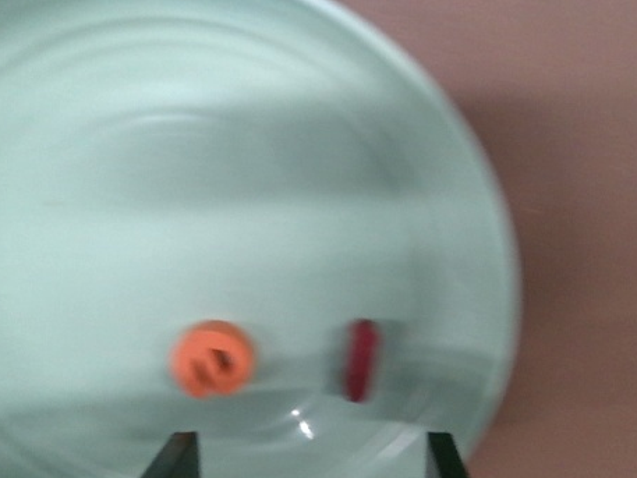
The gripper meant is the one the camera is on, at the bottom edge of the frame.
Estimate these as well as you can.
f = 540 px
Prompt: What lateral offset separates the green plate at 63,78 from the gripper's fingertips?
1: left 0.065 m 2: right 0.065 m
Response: 1

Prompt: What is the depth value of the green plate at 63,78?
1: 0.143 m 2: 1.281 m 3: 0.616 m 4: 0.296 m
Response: 1

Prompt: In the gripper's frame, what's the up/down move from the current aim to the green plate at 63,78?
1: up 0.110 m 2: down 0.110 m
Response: 1

